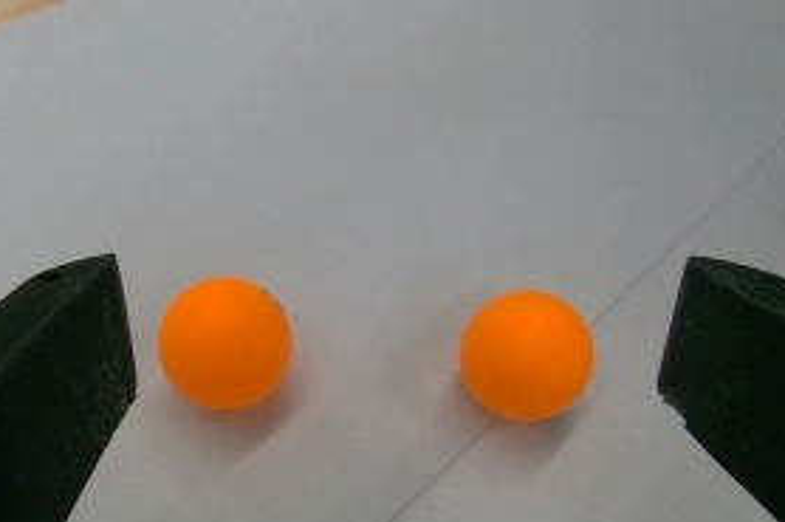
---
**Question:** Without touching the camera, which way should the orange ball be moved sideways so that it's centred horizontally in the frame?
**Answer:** Right

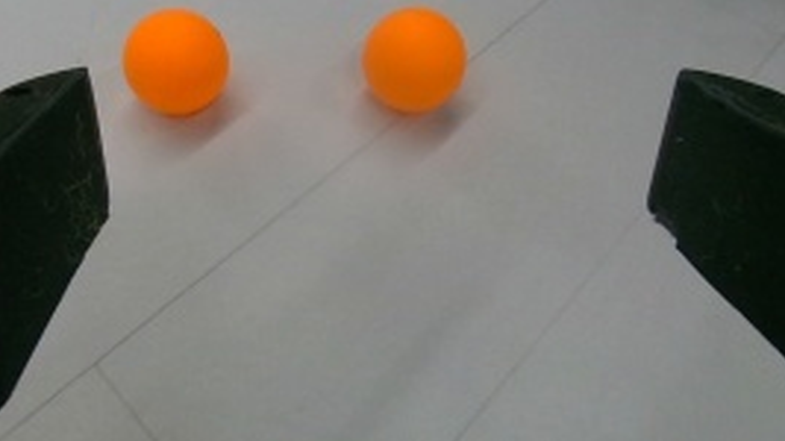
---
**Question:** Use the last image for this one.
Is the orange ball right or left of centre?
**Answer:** Left

